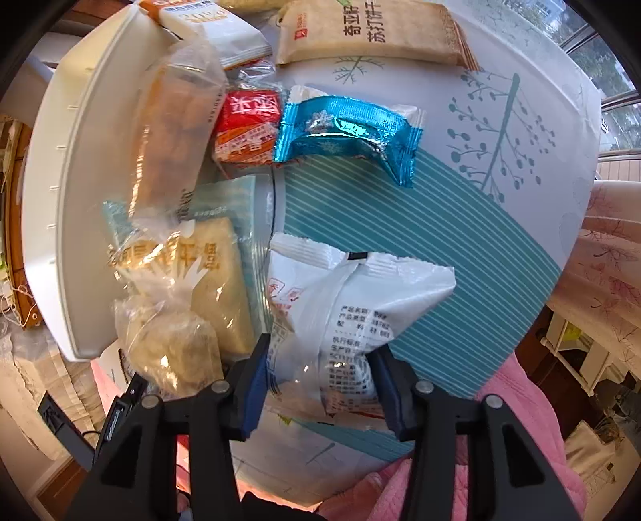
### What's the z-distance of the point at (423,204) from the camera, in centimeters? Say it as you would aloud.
Thirteen centimetres

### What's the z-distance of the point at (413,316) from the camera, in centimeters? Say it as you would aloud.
Ten centimetres

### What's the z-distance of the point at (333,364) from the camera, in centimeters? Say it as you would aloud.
Nine centimetres

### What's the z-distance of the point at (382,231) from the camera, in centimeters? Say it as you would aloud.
Fourteen centimetres

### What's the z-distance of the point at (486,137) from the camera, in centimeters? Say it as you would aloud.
Eleven centimetres

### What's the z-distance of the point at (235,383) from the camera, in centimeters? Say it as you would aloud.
Eight centimetres

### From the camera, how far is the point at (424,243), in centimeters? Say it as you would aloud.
Thirteen centimetres

